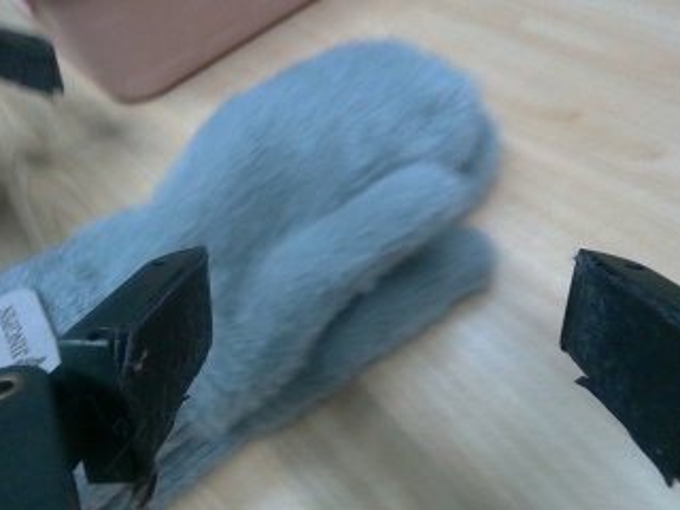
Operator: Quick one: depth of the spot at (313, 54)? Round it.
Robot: 30 centimetres or so.
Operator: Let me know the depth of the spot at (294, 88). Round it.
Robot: The spot at (294, 88) sits about 18 centimetres away.
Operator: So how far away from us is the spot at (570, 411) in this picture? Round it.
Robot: Looks like 16 centimetres.
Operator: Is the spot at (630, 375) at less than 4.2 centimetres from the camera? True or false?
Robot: False
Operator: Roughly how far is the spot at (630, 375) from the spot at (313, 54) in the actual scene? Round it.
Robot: They're about 28 centimetres apart.
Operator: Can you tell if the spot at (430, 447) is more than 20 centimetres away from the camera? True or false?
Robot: False
